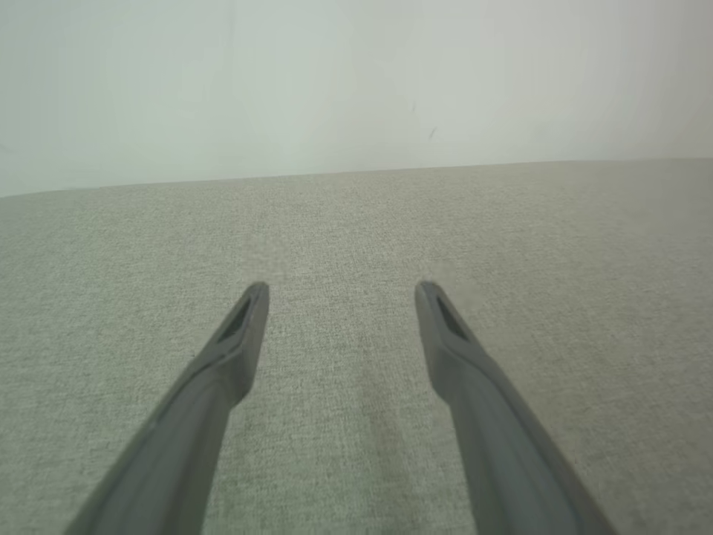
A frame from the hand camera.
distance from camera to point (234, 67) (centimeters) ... 44.9
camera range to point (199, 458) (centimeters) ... 6.4
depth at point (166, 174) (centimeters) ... 49.1
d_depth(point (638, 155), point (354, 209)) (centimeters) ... 35.9
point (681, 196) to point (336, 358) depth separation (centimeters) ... 16.2
